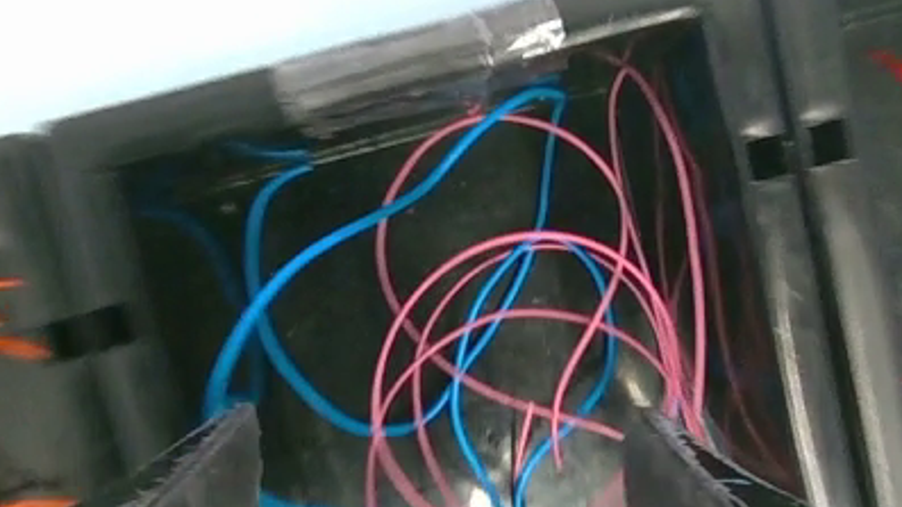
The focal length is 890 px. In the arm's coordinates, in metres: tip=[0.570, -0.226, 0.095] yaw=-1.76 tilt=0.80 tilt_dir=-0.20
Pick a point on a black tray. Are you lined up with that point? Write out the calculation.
Black tray: at (803, 287)
Where the gripper would land, going straight down: (437, 365)
Offset right in the image ≈ 0.061 m
Offset up in the image ≈ 0.022 m
Image right, in the arm's axes = (cos(yaw), sin(yaw)) = (cos(-1.76), sin(-1.76)) = (-0.188, -0.982)
Image up, in the arm's axes = (-sin(yaw), cos(yaw)) = (0.982, -0.188)
Move = offset right · image right + offset up · image up = 0.061 · (-0.188, -0.982) + 0.022 · (0.982, -0.188) = (0.010, -0.064) m
Goal = tip + move = (0.570, -0.226) + (0.010, -0.064) = (0.580, -0.290) m
Distance to move = √(0.010² + (-0.064)²) = 0.065 m
Lined up (within 0.02 m)? 0.065 ≥ 0.02, so no
